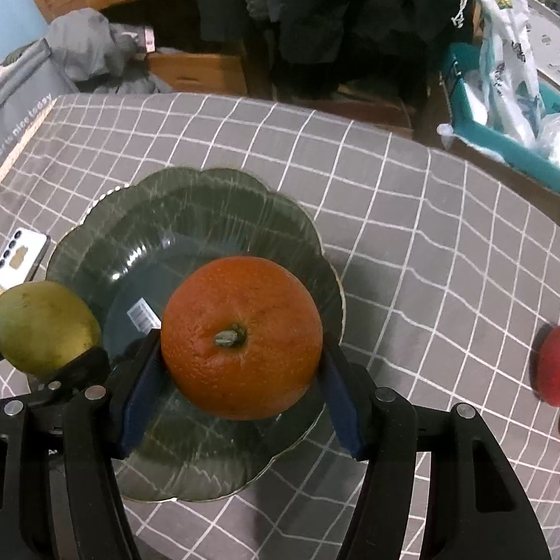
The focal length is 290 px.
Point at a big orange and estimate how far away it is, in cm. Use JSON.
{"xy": [240, 338], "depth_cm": 7.8}
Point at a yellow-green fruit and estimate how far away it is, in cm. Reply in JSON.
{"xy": [42, 325], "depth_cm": 13.5}
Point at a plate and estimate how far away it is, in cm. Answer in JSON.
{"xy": [148, 233], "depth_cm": 24.2}
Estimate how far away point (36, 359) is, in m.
0.130
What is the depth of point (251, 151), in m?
0.260
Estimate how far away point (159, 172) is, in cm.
23.1
